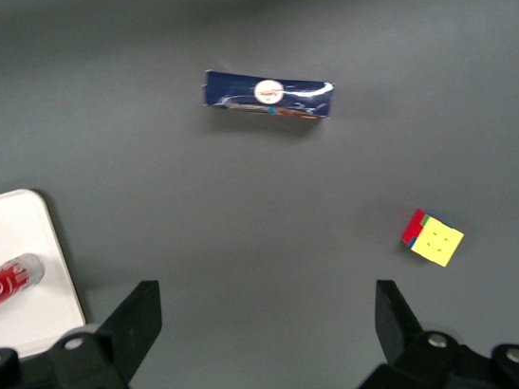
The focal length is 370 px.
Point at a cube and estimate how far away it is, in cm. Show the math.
Position in the image: (429, 237)
Edges: (408, 225), (453, 251)
Span in the image = sqrt((453 - 408)^2 + (251 - 225)^2) = 52 px
Actual span: about 7.3 cm
Distance from the camera = focal length * actual span / span in the image = 370 * 7.3 / 52 = 51.9 cm
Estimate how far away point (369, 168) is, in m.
0.57
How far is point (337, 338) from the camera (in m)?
0.60
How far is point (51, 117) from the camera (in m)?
0.57
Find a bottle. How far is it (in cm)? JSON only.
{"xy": [20, 272], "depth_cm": 55.4}
